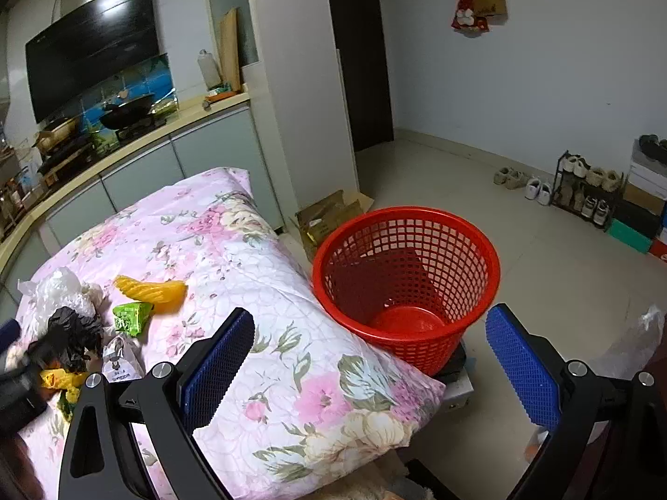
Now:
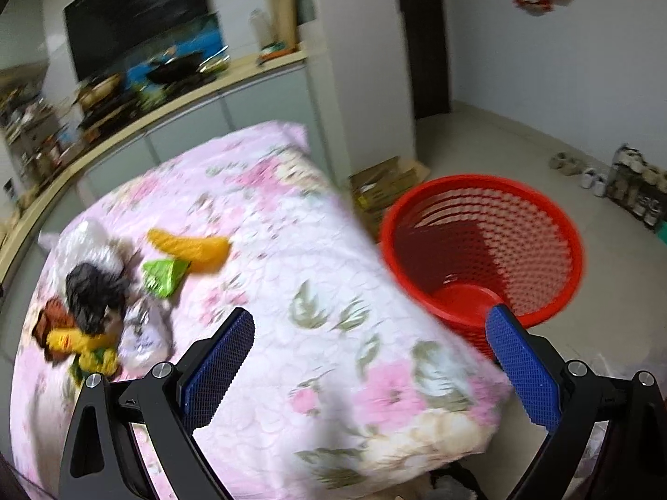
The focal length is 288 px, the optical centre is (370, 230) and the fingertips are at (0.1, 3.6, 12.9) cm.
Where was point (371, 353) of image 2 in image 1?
[303, 369]
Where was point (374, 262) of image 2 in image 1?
[305, 295]
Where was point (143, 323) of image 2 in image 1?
[119, 358]
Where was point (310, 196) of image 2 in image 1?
[251, 240]
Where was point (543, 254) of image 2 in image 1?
[466, 272]
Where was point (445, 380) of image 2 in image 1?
[368, 386]
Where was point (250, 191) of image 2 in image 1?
[200, 238]
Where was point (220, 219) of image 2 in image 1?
[176, 265]
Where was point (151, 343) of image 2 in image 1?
[128, 375]
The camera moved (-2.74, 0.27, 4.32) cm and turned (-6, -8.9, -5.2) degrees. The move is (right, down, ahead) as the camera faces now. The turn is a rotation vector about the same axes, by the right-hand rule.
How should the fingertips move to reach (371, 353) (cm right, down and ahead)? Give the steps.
Same point in image 1: (303, 369)
Lens distortion: too large to triangulate
Depth by eye ≈ 17.1 cm
Right of the camera ≈ 0.0 cm
Down from the camera ≈ 7.8 cm
Offset = (right, down, depth) - fingertips = (0.0, 7.8, 17.1) - (0.1, 3.6, 12.9) = (-0.1, 4.2, 4.2) cm
Between the fingers? no
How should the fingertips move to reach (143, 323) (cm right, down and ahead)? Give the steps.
Same point in image 1: (119, 358)
Lens distortion: too large to triangulate
Depth by eye ≈ 17.0 cm
Right of the camera ≈ -18.5 cm
Down from the camera ≈ 7.5 cm
Offset = (right, down, depth) - fingertips = (-18.5, 7.5, 17.0) - (0.1, 3.6, 12.9) = (-18.6, 3.9, 4.1) cm
Between the fingers? no
